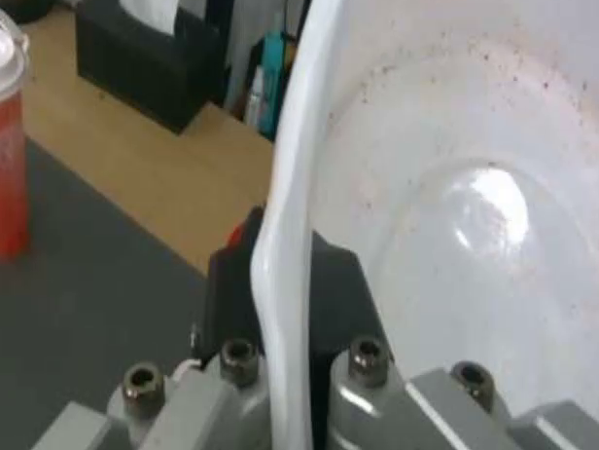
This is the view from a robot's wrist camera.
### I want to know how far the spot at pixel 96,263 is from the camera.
55.6 cm

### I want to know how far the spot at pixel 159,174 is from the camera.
68.2 cm

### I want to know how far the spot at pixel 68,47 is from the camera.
79.0 cm

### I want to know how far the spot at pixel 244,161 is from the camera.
76.2 cm

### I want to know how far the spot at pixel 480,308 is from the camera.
19.0 cm

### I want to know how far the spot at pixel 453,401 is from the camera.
8.1 cm

